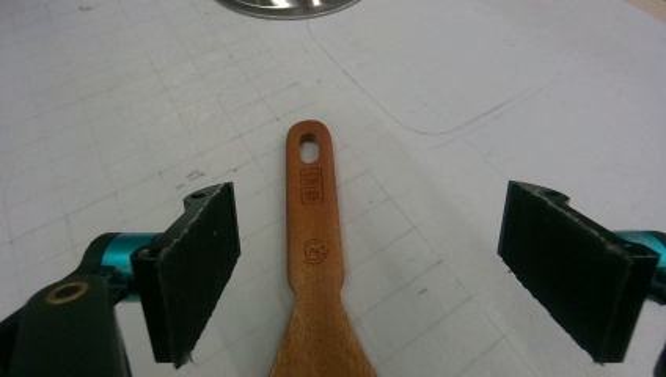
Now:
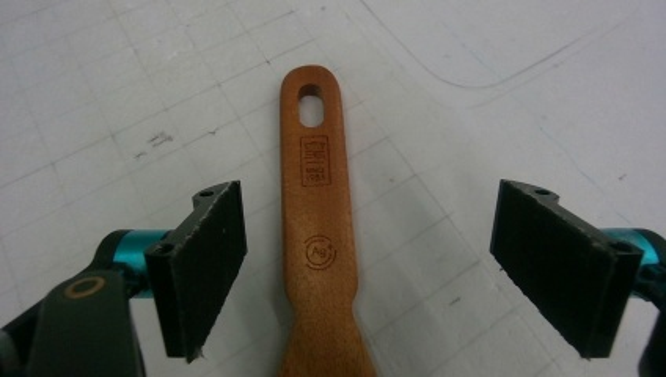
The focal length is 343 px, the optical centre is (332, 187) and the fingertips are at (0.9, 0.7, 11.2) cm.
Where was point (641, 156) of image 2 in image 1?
[568, 181]
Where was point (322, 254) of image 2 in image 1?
[316, 252]
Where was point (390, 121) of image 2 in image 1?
[370, 159]
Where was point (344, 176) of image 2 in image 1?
[334, 197]
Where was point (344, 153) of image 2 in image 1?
[334, 181]
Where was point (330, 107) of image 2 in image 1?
[323, 149]
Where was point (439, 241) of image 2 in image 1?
[409, 246]
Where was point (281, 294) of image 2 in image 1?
[285, 284]
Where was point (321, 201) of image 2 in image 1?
[316, 215]
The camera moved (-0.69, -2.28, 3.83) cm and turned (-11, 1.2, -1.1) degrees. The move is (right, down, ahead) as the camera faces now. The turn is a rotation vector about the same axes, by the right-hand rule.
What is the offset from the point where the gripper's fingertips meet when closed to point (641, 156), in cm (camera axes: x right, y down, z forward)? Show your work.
Match in image 1: (568, 181)
Lens distortion: small
With the camera's turn undone = (568, 181) rotated by (11, -1.2, 1.1) degrees = (563, 119)
Shift in x = 563 − 641 = -78 px
Pixels from centre = 563 − 332 = 231 px
Depth = (focal length × move right − pixels from centre × move ahead) / shift = (343 × (-0.69) − 231 × 3.83) / (-78) = (-236.67 − 884.73) / (-78) = -1121.4 / (-78) = 14.4 cm
Right of the camera = (x − centre x) × depth / focal length = (641 − 332) × 14.4 / 343 = 13.0 cm
Down from the camera = (y − centre y) × depth / focal length = (156 − 187) × 14.4 / 343 = -1.3 cm
From the fingertips = (right, down, depth) − fingertips = (13.0, -1.3, 14.4) − (0.9, 0.7, 11.2) = (12.1, -2.0, 3.2) cm
Between the fingers? no
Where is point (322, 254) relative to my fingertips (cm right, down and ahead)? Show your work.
Match in image 1: (316, 252)
Lens distortion: small
With the camera's turn undone = (316, 252) rotated by (11, -1.2, 1.1) degrees = (309, 185)
Shift in y = 185 − 254 = -69 px
Pixels from centre = 185 − 187 = -2 px
Depth = (focal length × move down − pixels from centre × move ahead) / shift = (343 × (-2.28) − (-2) × 3.83) / (-69) = (-782.04 − (-7.66)) / (-69) = -774.38 / (-69) = 11.2 cm
Right of the camera = (x − centre x) × depth / focal length = (322 − 332) × 11.2 / 343 = -0.3 cm
Down from the camera = (y − centre y) × depth / focal length = (254 − 187) × 11.2 / 343 = 2.2 cm
From the fingertips = (right, down, depth) − fingertips = (-0.3, 2.2, 11.2) − (0.9, 0.7, 11.2) = (-1.2, 1.5, 0.0) cm
Between the fingers? maybe
